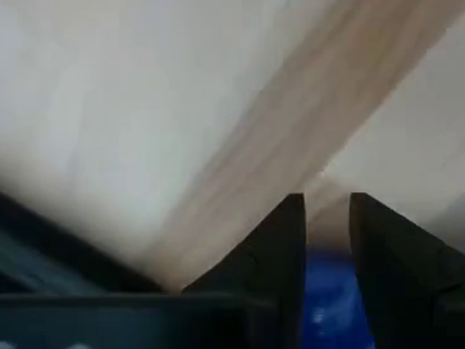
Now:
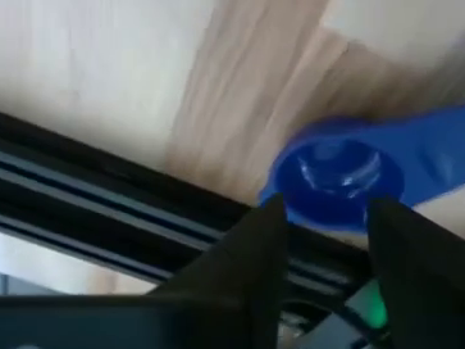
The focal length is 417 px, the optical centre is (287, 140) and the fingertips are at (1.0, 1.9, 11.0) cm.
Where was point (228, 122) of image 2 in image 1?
[212, 238]
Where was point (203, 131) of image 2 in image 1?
[187, 241]
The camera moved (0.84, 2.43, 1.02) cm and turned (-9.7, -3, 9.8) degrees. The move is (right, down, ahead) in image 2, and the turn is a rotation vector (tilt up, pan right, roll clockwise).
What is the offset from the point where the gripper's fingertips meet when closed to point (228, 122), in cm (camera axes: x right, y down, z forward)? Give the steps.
Match in image 1: (212, 238)
Lens distortion: small
With the camera's turn undone = (212, 238) rotated by (9.7, 3, -9.8) degrees = (247, 175)
Parallax in y = 175 - 122 = 53 px
Pixels from centre = 175 - 140 = 35 px
Depth = (focal length · move down - pixels from centre · move ahead) / parallax = (417 · 2.43 - 35 · 1.02) / 53 = (1013.31 - 35.7) / 53 = 977.61 / 53 = 18.4 cm
Right of the camera = (x - centre x) · depth / focal length = (228 - 287) · 18.4 / 417 = -2.6 cm
Down from the camera = (y - centre y) · depth / focal length = (122 - 140) · 18.4 / 417 = -0.8 cm
From the fingertips = (right, down, depth) - fingertips = (-2.6, -0.8, 18.4) - (1.0, 1.9, 11.0) = (-3.6, -2.7, 7.4) cm
Between the fingers? no
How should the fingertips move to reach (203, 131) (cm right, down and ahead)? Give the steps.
Match in image 1: (187, 241)
Lens distortion: small
With the camera's turn undone = (187, 241) rotated by (9.7, 3, -9.8) degrees = (224, 181)
Parallax in y = 181 - 131 = 50 px
Pixels from centre = 181 - 140 = 41 px
Depth = (focal length · move down - pixels from centre · move ahead) / parallax = (417 · 2.43 - 41 · 1.02) / 50 = (1013.31 - 41.82) / 50 = 971.49 / 50 = 19.4 cm
Right of the camera = (x - centre x) · depth / focal length = (203 - 287) · 19.4 / 417 = -3.9 cm
Down from the camera = (y - centre y) · depth / focal length = (131 - 140) · 19.4 / 417 = -0.4 cm
From the fingertips = (right, down, depth) - fingertips = (-3.9, -0.4, 19.4) - (1.0, 1.9, 11.0) = (-4.9, -2.3, 8.4) cm
Between the fingers? no
